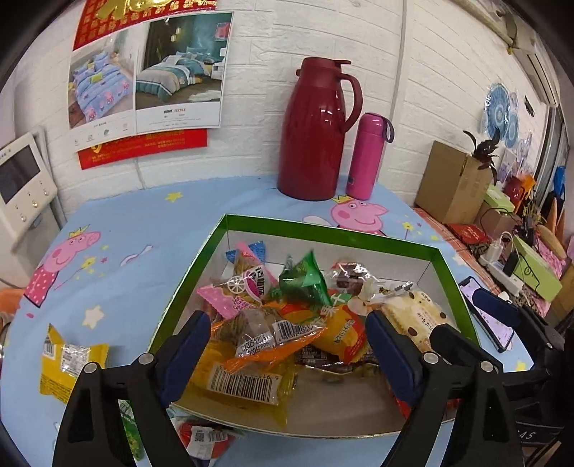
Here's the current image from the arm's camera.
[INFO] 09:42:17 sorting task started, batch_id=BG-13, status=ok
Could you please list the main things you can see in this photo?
Tablecloth, box, snack packets, jug, bottle, calendar, cardboard box, phone, black gripper
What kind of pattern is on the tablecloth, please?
Cartoon pigs and yellow stars
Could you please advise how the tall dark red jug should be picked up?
Please hold it firmly by its handle and keep it upright in case there is liquid inside.
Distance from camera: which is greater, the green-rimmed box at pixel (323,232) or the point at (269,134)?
The point at (269,134).
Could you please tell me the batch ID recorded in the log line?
BG-13
